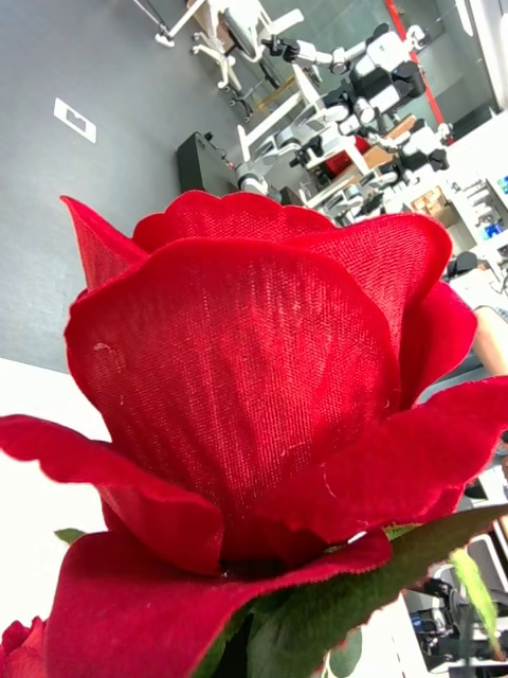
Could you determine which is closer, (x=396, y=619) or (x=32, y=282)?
(x=396, y=619)

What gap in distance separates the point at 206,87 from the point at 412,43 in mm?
2271

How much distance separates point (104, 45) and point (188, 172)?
1.048 metres

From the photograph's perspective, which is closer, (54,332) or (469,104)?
(54,332)

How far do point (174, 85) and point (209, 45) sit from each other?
139.3 centimetres

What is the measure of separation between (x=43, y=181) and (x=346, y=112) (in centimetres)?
165.6

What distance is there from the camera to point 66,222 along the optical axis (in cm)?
171.1

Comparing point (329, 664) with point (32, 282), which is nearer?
point (329, 664)

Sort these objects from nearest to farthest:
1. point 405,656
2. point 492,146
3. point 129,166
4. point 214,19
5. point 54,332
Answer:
point 405,656
point 54,332
point 129,166
point 214,19
point 492,146

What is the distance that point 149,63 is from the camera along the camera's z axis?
3.092m

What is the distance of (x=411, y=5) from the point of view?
15.331 feet

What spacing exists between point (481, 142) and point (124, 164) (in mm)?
4779

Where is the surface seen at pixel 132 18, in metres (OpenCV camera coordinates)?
(-0.933, -2.521, 3.221)

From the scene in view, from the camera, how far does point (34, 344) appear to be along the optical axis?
136.9cm

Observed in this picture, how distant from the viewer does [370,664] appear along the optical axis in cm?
68.4

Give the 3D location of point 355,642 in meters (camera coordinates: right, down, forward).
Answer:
(0.152, 0.446, 0.603)

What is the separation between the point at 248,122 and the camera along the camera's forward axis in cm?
428.0

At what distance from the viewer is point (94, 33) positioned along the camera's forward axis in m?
2.639

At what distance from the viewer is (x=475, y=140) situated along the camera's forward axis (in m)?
5.119

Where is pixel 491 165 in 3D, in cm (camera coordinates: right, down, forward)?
(293.9, -212.8, 503.4)

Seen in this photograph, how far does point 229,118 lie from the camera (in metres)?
3.976

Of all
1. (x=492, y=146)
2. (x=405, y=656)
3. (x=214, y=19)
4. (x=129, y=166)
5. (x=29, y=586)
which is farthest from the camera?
(x=492, y=146)

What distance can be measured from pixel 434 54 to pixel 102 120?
4.640 metres
